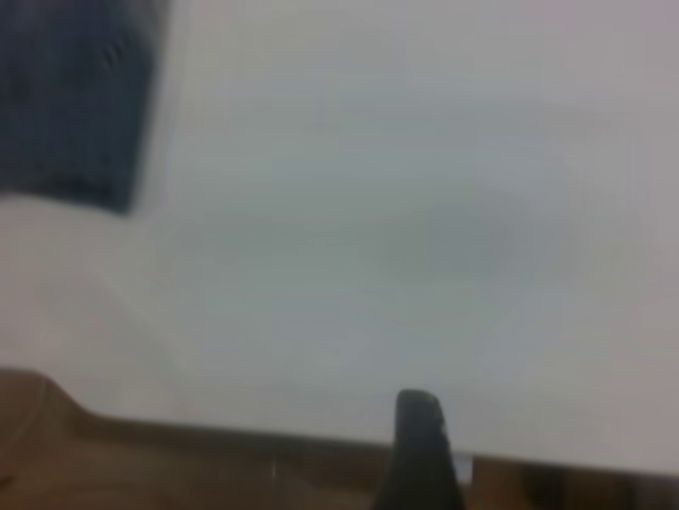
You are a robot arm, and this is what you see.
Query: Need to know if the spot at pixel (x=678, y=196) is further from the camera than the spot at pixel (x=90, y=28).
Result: Nope
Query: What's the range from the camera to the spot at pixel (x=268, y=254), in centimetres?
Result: 43.8 cm
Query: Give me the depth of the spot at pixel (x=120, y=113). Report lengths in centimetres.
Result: 48.9 cm
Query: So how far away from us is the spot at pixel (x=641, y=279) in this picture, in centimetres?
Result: 40.5 cm
